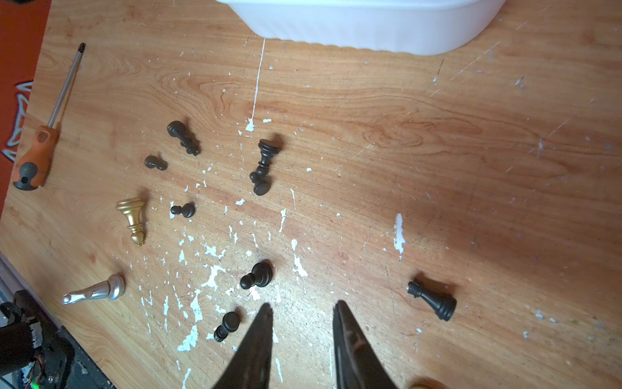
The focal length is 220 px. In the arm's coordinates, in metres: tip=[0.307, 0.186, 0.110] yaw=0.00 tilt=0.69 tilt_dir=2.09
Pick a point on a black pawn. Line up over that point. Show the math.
Black pawn: pixel (256, 279)
Spot straight below the gripper: (348, 268)
Gap right in the picture ≈ -0.080 m
Gap up in the picture ≈ -0.014 m
Picture right, in the arm's axes = (cos(yaw), sin(yaw)) = (cos(0.00), sin(0.00)) = (1.000, 0.000)
Picture up, in the arm's axes = (-sin(yaw), cos(yaw)) = (0.000, 1.000)
Move = gap right × picture right + gap up × picture up = -0.080 × (1.000, 0.000) + (-0.014) × (0.000, 1.000) = (-0.080, -0.014) m
Target = tip + move = (0.307, 0.186) + (-0.080, -0.014) = (0.227, 0.172) m
Length of the move = √((-0.080)² + (-0.014)²) = 0.081 m
Lined up before moving (within 0.02 m)? 0.081 ≥ 0.02, so no
